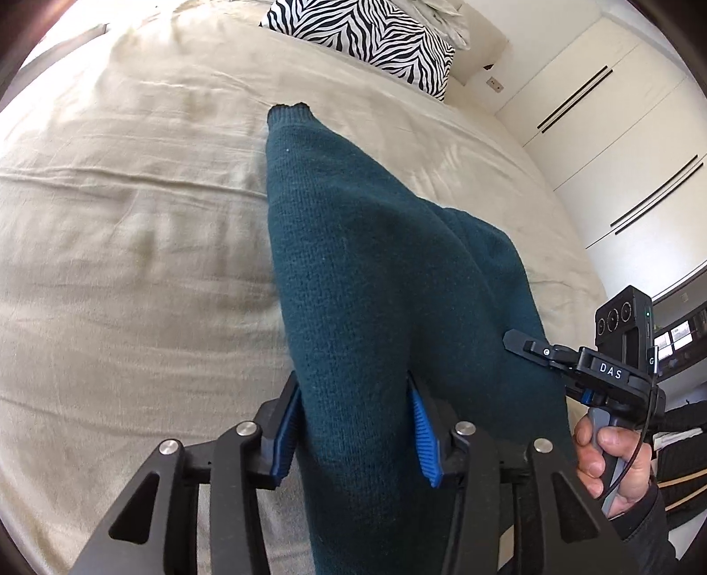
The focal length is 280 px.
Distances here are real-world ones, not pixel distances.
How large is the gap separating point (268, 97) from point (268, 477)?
0.330 meters

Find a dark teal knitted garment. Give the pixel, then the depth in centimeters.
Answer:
(376,274), 11.4 centimeters

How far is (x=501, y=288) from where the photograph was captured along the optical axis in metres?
0.210

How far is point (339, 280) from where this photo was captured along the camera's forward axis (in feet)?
0.343

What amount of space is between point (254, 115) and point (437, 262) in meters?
0.216

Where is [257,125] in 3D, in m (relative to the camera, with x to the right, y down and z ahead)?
(-0.086, -0.148, 0.206)

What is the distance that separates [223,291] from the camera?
0.131 m

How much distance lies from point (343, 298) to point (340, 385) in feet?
0.104

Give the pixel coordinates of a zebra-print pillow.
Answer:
[366, 37]

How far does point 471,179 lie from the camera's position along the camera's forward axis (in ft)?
1.313

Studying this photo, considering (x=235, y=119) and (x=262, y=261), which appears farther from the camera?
(x=235, y=119)

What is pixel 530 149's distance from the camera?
5.454 feet

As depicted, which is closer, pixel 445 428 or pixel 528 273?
pixel 445 428

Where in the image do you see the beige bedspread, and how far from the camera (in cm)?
(129, 229), 11.8 cm

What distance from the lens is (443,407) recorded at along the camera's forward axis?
3.36 inches

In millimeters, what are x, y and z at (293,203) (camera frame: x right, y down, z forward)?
(-27, -38, 119)

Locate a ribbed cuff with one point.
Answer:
(289, 113)

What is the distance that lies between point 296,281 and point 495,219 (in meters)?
0.369

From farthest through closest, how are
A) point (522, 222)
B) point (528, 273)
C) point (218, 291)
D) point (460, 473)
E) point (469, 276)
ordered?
1. point (522, 222)
2. point (528, 273)
3. point (469, 276)
4. point (218, 291)
5. point (460, 473)

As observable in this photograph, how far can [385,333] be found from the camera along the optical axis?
0.343 ft

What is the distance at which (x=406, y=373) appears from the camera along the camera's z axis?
107 millimetres
